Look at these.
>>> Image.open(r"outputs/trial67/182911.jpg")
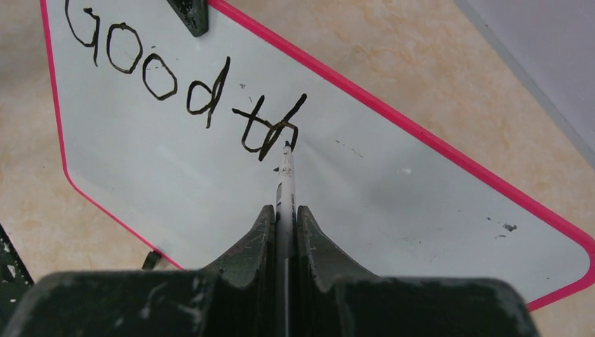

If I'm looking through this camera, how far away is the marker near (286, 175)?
The depth of the marker near (286, 175) is 16.2 centimeters.
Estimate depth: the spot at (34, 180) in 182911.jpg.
Seen from the camera, the spot at (34, 180) in 182911.jpg lies at a depth of 39.4 centimeters.
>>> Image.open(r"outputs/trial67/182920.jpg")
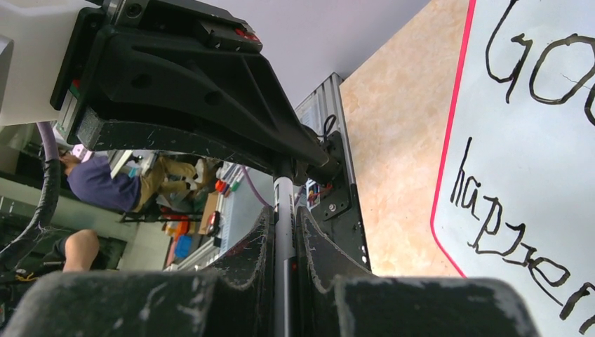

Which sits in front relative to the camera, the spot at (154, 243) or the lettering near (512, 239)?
Of the spot at (154, 243) and the lettering near (512, 239), nearest the camera position is the lettering near (512, 239).
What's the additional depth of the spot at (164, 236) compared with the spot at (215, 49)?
Subtracting the depth of the spot at (215, 49) from that of the spot at (164, 236) gives 417.4 centimeters.
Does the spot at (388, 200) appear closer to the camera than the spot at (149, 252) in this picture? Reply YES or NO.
YES
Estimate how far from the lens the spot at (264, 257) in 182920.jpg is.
The estimated depth of the spot at (264, 257) in 182920.jpg from the camera is 8.7 centimeters.
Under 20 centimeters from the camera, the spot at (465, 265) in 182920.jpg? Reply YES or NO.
NO
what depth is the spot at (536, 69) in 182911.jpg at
The camera sees the spot at (536, 69) in 182911.jpg at a depth of 45.4 centimeters.
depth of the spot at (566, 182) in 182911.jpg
In camera coordinates, the spot at (566, 182) in 182911.jpg has a depth of 43.0 centimeters.
